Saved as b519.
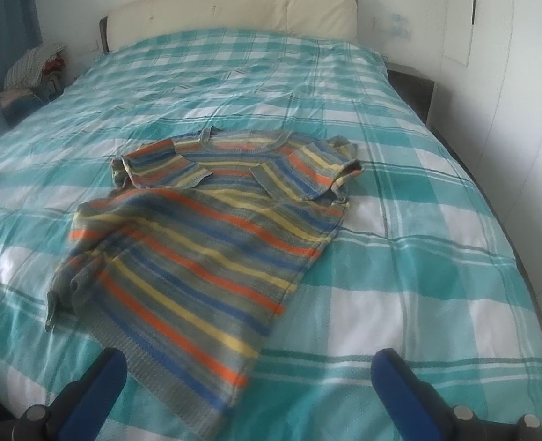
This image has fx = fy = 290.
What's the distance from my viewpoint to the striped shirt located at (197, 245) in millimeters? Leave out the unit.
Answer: 324
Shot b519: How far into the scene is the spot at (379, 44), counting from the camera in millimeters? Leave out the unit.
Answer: 1536
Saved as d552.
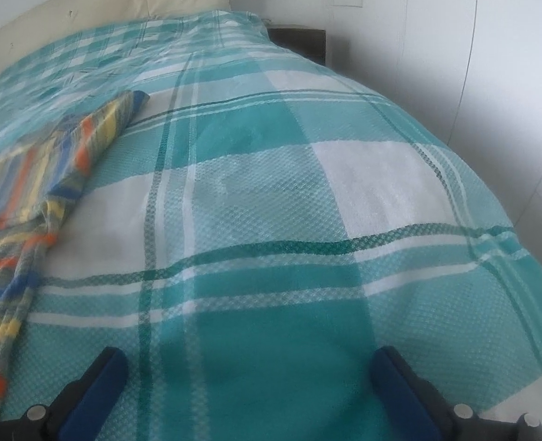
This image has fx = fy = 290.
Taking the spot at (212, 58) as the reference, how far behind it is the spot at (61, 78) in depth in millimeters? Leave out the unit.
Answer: 409
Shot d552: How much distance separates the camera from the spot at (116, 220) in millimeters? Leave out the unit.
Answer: 137
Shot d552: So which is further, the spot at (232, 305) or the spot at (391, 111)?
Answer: spot at (391, 111)
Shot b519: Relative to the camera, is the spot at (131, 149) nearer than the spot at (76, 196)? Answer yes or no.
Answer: no
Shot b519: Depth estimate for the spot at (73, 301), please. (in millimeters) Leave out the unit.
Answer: 237
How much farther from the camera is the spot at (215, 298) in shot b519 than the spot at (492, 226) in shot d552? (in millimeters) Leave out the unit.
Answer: 133
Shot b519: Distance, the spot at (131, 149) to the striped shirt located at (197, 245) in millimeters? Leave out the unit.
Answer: 349
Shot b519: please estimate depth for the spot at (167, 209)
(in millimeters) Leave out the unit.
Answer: 358
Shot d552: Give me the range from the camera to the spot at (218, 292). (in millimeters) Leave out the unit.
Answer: 100
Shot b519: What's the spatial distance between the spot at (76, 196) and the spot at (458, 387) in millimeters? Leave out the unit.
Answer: 615
